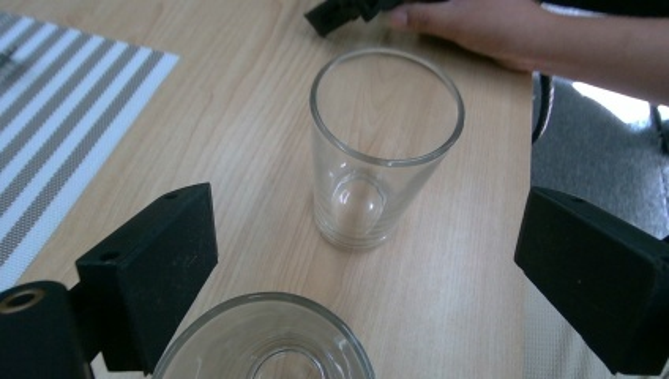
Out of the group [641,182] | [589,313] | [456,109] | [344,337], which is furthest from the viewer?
[641,182]

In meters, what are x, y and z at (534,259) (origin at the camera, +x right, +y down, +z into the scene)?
(0.053, 0.019, 0.090)

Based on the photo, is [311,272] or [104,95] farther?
[104,95]

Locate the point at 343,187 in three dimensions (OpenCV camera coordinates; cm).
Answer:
(0.4, -0.1, 15.3)

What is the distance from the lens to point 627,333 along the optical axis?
0.215 feet

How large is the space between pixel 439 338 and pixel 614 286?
0.15 m

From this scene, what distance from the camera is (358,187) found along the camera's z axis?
14.7cm

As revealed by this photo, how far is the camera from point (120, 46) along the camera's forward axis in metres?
0.29

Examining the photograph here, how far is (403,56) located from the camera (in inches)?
6.15

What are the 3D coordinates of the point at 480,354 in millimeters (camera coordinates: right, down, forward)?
(85, 96, 199)

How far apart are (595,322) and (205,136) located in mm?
249

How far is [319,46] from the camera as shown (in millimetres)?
308

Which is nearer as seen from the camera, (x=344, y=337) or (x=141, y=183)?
(x=344, y=337)

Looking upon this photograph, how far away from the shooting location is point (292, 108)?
0.899 feet

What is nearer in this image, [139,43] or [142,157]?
[142,157]

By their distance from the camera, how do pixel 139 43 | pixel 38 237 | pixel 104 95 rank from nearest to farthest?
1. pixel 38 237
2. pixel 104 95
3. pixel 139 43

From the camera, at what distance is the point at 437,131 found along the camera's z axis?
6.28 inches

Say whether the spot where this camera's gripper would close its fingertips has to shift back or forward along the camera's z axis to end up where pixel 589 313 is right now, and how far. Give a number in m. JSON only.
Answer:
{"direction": "back", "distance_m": 0.040}

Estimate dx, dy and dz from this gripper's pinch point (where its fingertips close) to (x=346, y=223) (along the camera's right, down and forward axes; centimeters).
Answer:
(-0.3, 1.1, 7.4)

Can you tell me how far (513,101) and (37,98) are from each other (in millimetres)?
385

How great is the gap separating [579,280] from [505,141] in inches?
8.64

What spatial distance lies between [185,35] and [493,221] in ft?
0.98

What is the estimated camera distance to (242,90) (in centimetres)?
27.9

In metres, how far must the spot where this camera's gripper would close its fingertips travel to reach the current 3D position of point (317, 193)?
0.08

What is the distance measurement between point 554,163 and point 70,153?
1113mm

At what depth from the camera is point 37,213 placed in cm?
22.2

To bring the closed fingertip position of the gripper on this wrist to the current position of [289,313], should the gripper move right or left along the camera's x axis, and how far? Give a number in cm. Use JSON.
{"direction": "left", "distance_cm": 2.3}
